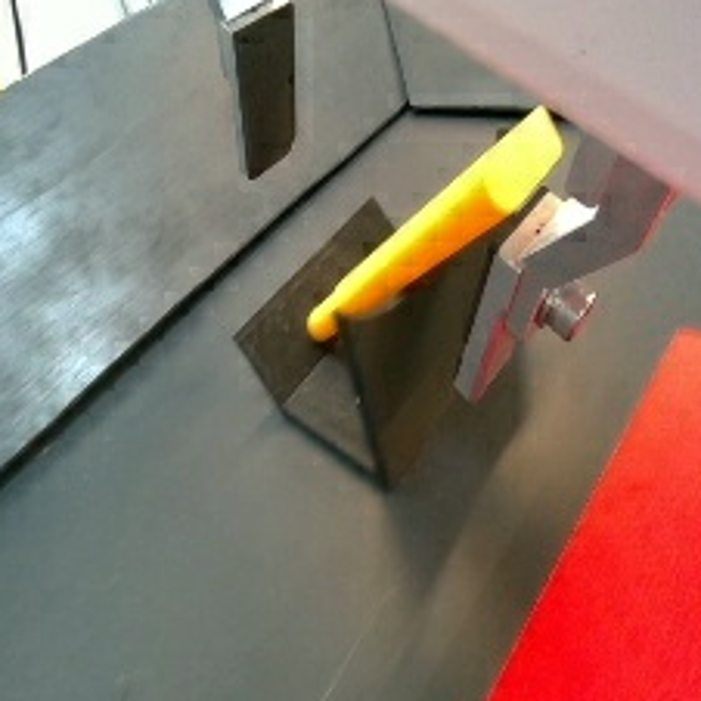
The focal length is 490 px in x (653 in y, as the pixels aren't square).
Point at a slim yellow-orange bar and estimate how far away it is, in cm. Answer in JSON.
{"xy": [504, 178], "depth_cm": 15.1}
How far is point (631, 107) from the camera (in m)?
0.061
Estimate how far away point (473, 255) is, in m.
0.228
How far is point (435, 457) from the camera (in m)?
0.222
